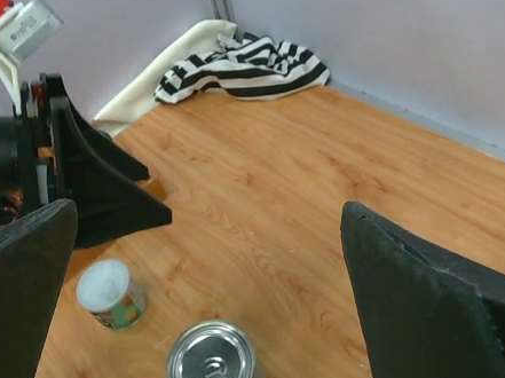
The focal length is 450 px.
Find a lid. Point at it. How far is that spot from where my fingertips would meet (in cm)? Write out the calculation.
Where the fingertips would meet: pixel (206, 212), depth: about 14.9 cm
Lid: pixel (212, 356), depth: about 41.6 cm
Ahead = object depth - fingertip depth = 41.6 - 14.9 = 26.7 cm
Right of the fingertips: about -0.6 cm
Down from the fingertips: about 17.1 cm
Total distance = sqrt(ahead^2 + right^2 + down^2) = sqrt(26.7^2 + (-0.6)^2 + 17.1^2) = 31.7 cm
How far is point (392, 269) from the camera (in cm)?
10.6
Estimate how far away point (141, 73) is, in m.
0.881
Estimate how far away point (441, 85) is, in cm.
66.3
